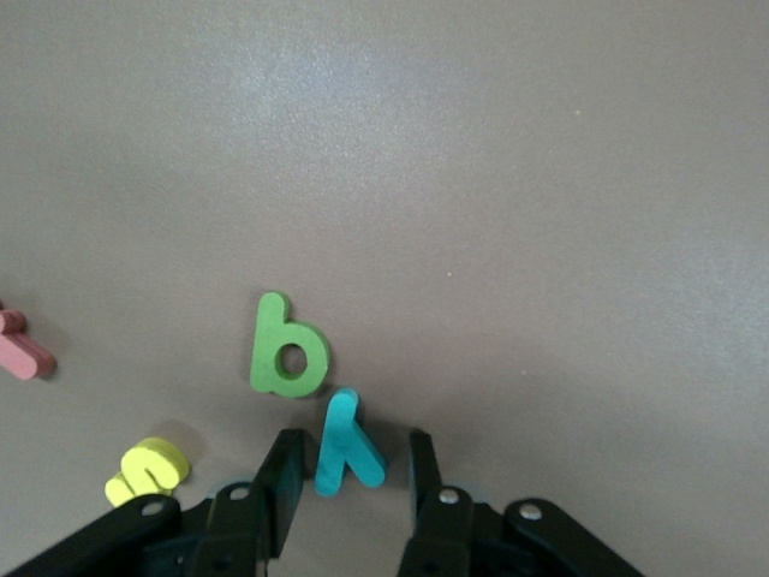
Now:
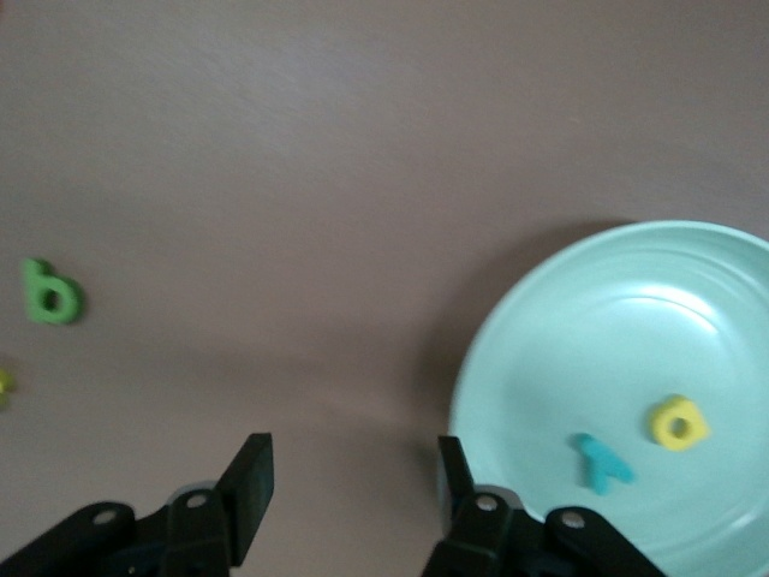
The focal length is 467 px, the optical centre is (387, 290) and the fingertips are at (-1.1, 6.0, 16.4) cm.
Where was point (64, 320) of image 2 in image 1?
[302, 392]
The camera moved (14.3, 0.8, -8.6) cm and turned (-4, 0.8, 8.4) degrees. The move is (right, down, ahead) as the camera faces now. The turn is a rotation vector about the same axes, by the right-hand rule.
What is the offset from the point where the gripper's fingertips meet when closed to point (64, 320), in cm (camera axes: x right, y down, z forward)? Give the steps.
In image 1: (302, 392)
Lens distortion: small
Without the rotation = (302, 392) rotated by (4, -0.8, -8.4) degrees = (310, 370)
Shift in x = 310 - 64 = 246 px
Pixels from centre = 310 - 387 = -77 px
Depth = (focal length × move right - pixels from centre × move ahead) / shift = (467 × 14.3 - (-77) × (-8.6)) / 246 = (6678.1 - 662.2) / 246 = 6015.9 / 246 = 24.5 cm
Right of the camera ≈ -17.2 cm
Down from the camera ≈ 1.6 cm
From the fingertips = (right, down, depth) - fingertips = (-17.2, 1.6, 24.5) - (-1.1, 6.0, 16.4) = (-16.1, -4.4, 8.1) cm
Would the fingertips close on that exact spot? no
